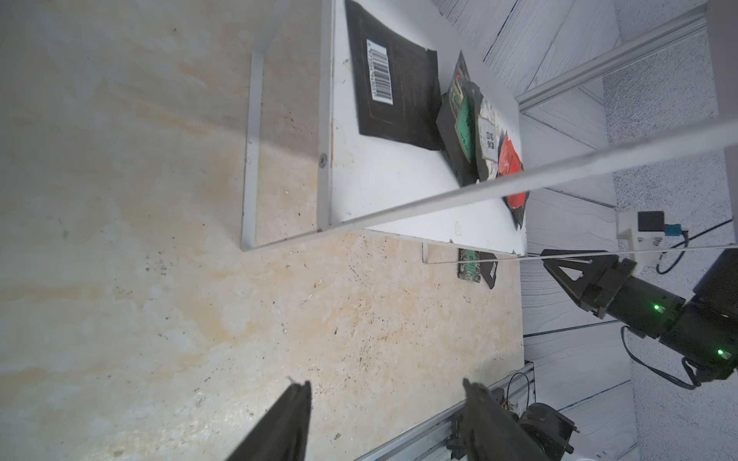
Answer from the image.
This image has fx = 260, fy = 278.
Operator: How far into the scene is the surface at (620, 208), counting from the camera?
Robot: 25.0 inches, roughly.
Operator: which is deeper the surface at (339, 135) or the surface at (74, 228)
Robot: Farther: the surface at (74, 228)
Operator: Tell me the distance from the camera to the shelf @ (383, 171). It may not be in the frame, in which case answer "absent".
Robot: It's roughly 6.6 inches from the lens.
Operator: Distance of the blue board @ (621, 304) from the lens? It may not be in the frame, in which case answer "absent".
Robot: absent
